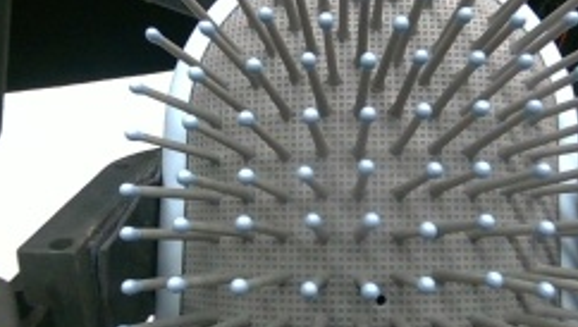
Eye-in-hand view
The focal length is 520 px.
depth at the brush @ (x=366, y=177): 7.6 cm.
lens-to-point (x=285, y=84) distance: 8.6 cm.
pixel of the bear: Bear not found.
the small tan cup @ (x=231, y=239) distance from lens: Not in the image.
